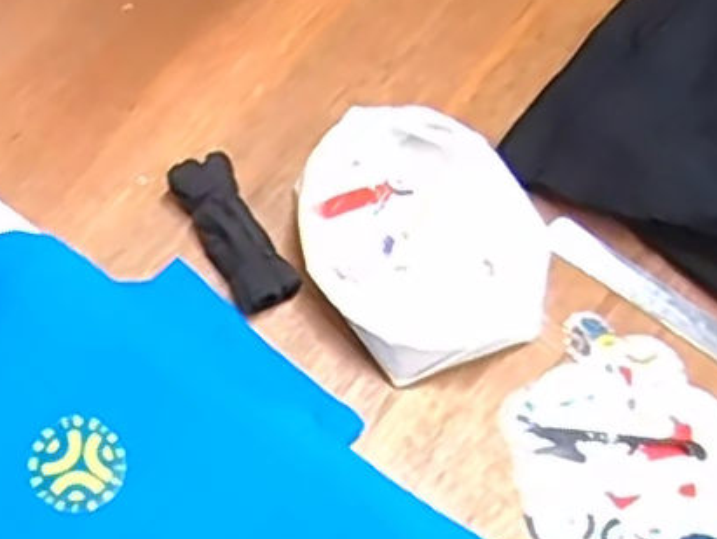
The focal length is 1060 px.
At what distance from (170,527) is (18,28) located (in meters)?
0.466

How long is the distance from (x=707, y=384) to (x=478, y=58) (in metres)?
0.305

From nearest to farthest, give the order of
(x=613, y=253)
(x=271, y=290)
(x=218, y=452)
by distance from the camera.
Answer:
(x=218, y=452)
(x=271, y=290)
(x=613, y=253)

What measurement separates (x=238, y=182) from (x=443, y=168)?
0.514 ft

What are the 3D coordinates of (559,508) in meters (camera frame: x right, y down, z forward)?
(0.133, 0.160, 0.741)

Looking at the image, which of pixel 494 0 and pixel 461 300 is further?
pixel 494 0

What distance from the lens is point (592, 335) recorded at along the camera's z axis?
788mm

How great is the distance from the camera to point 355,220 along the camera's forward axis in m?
0.806

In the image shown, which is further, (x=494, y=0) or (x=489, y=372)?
(x=494, y=0)

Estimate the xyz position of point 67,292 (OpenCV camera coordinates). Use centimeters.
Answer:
(-18.9, 1.5, 67.3)

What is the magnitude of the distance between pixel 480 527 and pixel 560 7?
42.3 cm

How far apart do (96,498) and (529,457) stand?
30.1 centimetres

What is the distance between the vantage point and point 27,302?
65.5 cm

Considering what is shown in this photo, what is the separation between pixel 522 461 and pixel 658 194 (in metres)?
0.223

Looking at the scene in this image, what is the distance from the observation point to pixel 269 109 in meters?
0.840

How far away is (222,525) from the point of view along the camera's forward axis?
623 mm

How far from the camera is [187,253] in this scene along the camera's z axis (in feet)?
2.556

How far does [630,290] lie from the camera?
0.814 meters

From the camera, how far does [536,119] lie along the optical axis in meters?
0.876

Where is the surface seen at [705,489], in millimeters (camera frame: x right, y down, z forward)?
(233, 148, 757)

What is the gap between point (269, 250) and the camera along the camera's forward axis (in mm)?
763

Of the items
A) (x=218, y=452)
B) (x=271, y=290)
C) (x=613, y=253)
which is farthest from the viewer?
(x=613, y=253)

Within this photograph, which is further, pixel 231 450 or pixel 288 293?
pixel 288 293
